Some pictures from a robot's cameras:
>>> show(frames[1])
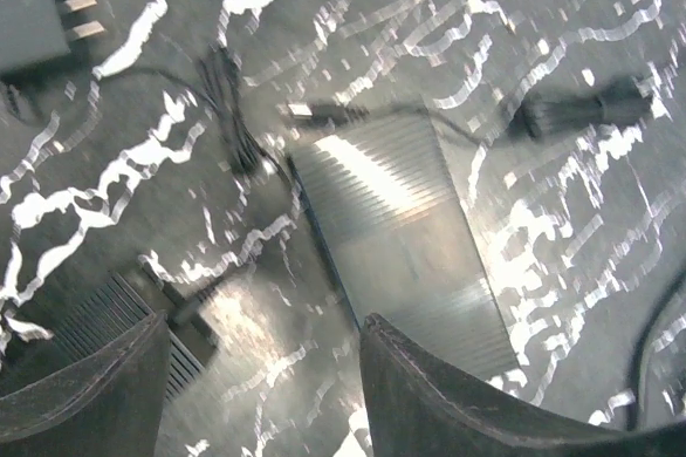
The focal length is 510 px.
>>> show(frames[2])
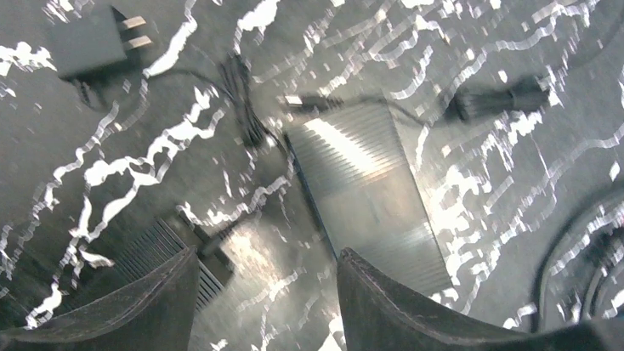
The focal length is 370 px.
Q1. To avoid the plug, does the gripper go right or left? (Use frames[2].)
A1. right

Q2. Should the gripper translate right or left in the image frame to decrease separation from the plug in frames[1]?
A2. left

